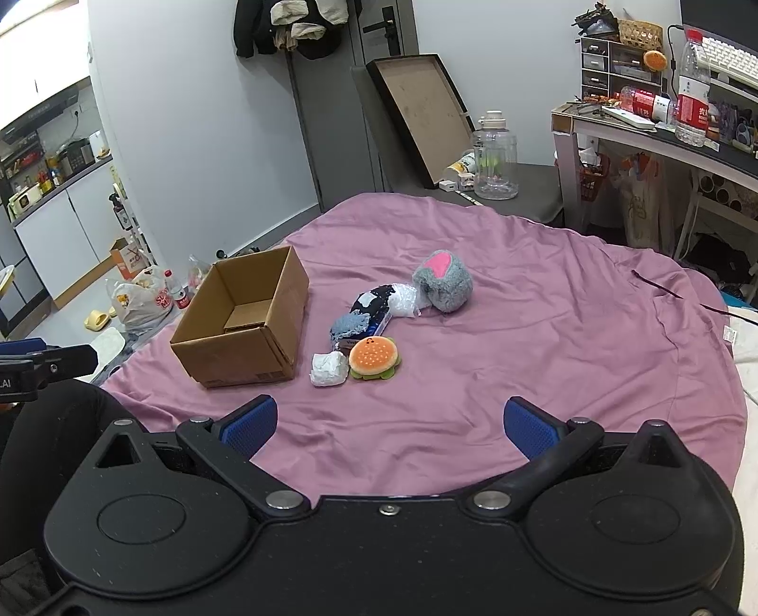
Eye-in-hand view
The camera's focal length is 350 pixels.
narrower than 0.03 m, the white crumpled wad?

nope

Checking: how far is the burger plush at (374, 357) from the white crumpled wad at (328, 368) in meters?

about 0.056 m

